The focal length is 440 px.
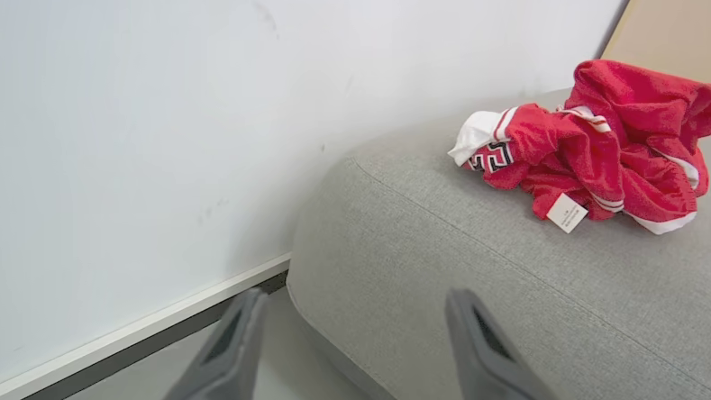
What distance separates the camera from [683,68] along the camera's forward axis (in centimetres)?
124.6

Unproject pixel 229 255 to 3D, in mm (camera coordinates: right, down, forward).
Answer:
(-186, 82, 636)

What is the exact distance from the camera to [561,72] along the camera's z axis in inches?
53.53

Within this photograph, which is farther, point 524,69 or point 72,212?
point 524,69

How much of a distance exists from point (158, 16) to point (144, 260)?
0.892 feet

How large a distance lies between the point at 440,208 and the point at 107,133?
33.2cm

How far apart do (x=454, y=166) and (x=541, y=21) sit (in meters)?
0.730

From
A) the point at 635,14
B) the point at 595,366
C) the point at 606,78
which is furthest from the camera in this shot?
the point at 635,14

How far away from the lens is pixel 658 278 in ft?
1.272

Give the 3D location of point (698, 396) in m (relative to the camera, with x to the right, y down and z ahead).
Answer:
(0.270, 0.153, 0.320)

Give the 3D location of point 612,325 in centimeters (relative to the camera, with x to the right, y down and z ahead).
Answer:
(21.7, 10.6, 35.9)

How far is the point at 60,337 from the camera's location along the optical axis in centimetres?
47.1

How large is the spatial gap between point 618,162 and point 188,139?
0.429 meters

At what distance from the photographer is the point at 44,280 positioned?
0.430 meters

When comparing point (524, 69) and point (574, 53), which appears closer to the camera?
point (524, 69)

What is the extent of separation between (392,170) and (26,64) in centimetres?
34.2

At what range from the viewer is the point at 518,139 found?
424mm

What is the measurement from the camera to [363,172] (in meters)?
0.505

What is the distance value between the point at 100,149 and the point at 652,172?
527 millimetres

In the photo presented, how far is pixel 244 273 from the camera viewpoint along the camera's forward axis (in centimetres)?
67.9

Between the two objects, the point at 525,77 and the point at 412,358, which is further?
the point at 525,77

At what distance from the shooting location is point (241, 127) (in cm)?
54.3

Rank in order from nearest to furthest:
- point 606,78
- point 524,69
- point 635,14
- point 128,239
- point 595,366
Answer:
point 595,366 → point 606,78 → point 128,239 → point 524,69 → point 635,14
